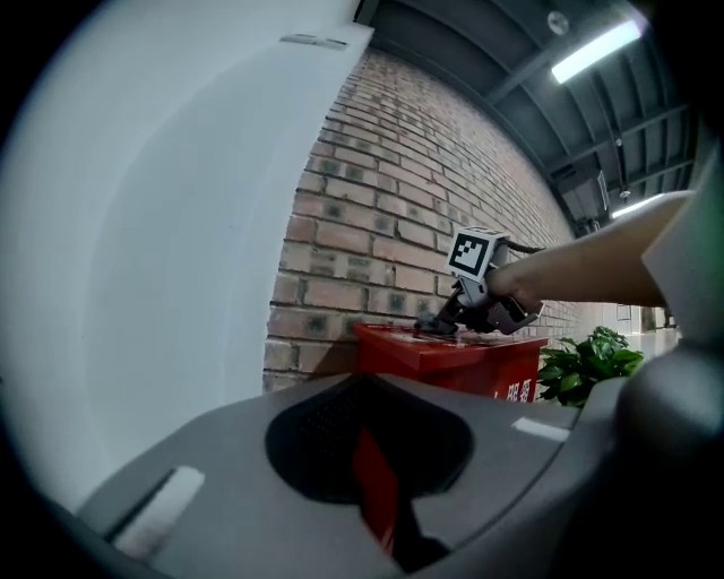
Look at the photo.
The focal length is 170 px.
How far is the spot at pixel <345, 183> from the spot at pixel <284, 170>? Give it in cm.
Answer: 17.2 cm
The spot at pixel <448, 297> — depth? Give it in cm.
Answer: 41.4 cm
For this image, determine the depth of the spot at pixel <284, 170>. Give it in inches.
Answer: 8.8 in
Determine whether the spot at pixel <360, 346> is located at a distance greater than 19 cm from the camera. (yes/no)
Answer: Yes
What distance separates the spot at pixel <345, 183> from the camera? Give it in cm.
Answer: 36.0 cm
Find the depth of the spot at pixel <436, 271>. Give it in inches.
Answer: 16.2 in
